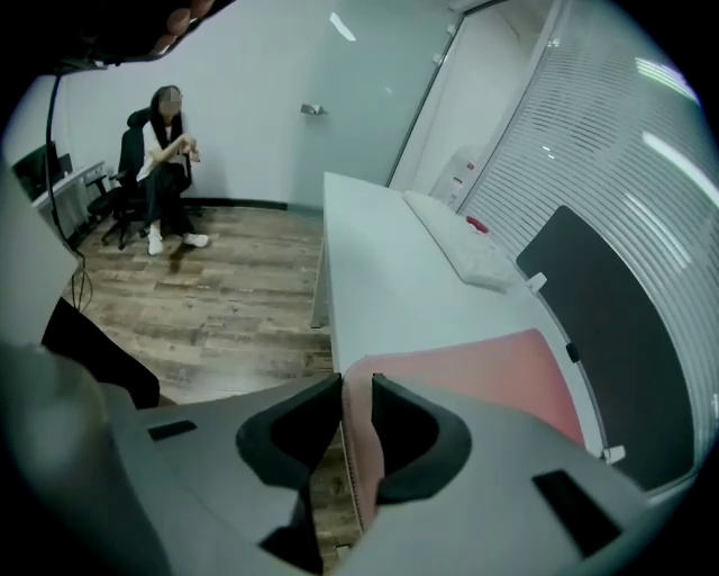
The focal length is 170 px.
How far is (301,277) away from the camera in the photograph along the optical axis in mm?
1108

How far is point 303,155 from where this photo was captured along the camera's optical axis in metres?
1.186

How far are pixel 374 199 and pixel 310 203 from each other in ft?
4.632

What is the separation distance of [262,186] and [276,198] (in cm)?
18.6

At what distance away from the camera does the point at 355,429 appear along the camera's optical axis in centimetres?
8.7

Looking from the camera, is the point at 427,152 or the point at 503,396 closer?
the point at 503,396

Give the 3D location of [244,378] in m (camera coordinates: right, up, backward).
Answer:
(-0.523, -0.400, -0.632)

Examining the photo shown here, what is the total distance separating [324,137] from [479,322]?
1614mm

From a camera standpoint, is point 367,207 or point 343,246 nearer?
point 343,246

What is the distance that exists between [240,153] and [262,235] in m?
0.810

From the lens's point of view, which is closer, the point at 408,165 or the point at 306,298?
the point at 306,298

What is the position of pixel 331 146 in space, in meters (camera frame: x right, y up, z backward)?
(-0.227, 1.175, -1.139)

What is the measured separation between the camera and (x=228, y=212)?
135.5cm

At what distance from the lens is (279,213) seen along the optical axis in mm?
1552

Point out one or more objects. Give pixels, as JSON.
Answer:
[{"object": "person", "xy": [163, 170]}, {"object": "dark divider panel", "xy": [595, 327]}]

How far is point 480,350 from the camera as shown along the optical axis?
0.157 meters

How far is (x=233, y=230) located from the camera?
1208 mm

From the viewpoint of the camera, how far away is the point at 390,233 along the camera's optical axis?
0.270 m
